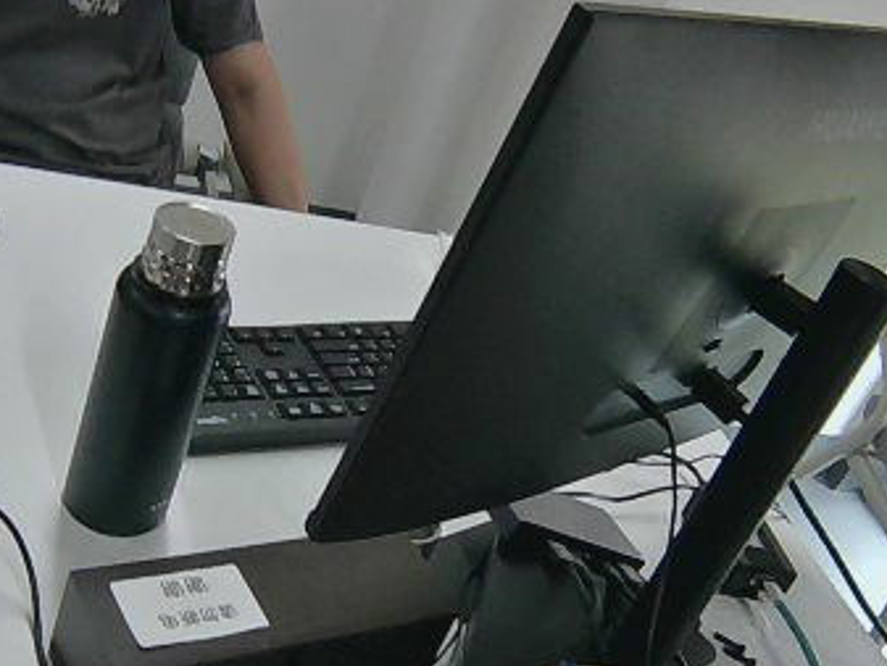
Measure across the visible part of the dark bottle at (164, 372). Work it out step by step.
Physical size ≈ 6.6 cm
Edge pixels: (97, 354), (204, 383)
Size in the image = √((204 - 97)² + (383 - 354)²) = 111 px
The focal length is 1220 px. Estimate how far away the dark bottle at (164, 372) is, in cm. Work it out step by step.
Depth = focal length · physical size / size in the image = 1220 · 6.6 / 111 = 72.5 cm
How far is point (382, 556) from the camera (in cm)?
76.9
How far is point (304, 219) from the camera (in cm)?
125.2
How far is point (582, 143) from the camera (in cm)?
52.5
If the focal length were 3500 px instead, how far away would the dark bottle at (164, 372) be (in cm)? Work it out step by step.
Depth = focal length · physical size / size in the image = 3500 · 6.6 / 111 = 208.1 cm
